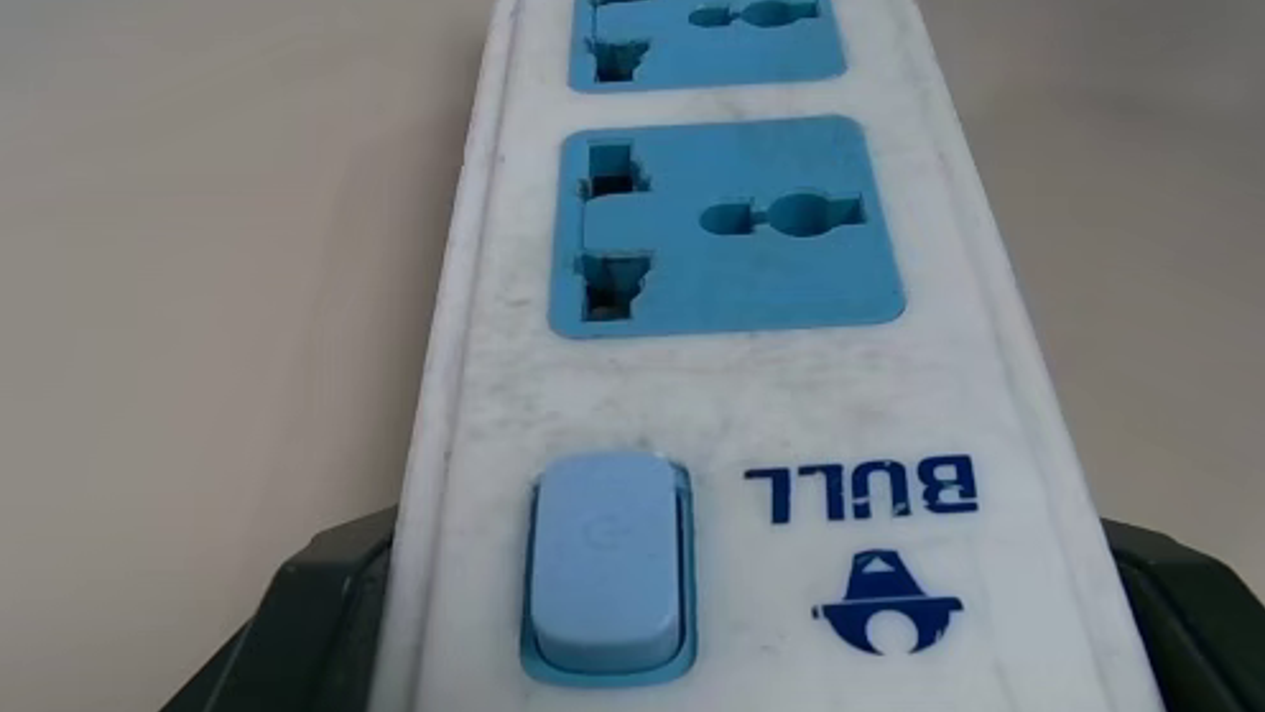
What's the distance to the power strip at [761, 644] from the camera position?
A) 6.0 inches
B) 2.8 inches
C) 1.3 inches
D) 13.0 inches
B
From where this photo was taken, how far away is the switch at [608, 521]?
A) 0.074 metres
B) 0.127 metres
A
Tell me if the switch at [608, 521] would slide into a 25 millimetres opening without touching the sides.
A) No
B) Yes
B
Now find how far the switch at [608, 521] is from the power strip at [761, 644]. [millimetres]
14 millimetres
